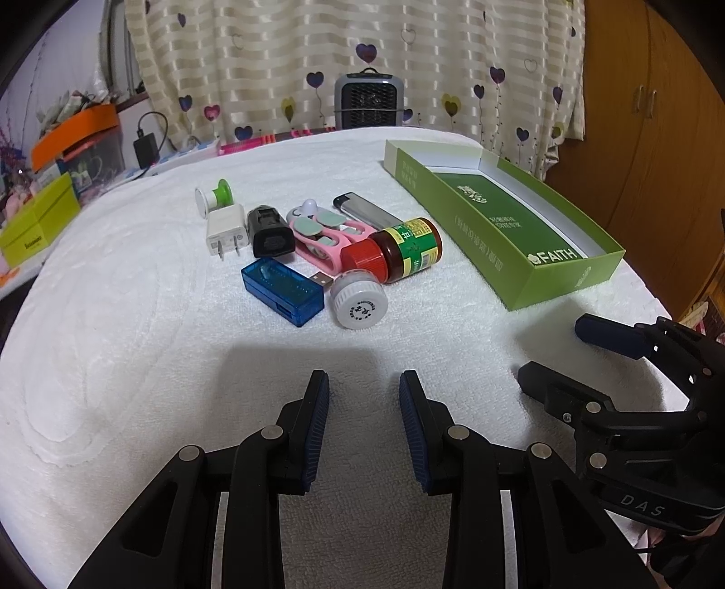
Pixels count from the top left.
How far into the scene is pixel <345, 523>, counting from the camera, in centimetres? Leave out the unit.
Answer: 8.3
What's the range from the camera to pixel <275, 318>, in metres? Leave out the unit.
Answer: 0.151
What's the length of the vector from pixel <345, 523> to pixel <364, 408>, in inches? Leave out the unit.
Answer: 2.0
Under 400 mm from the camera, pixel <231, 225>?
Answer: Yes
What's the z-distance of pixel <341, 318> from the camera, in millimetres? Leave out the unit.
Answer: 138
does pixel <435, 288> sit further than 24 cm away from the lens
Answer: No
